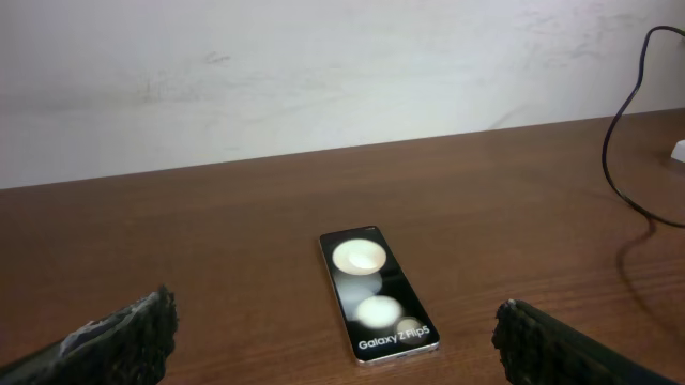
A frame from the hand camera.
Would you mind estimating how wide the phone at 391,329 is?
Something like 7.0 centimeters.
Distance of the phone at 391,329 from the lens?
Close to 28.6 centimeters.
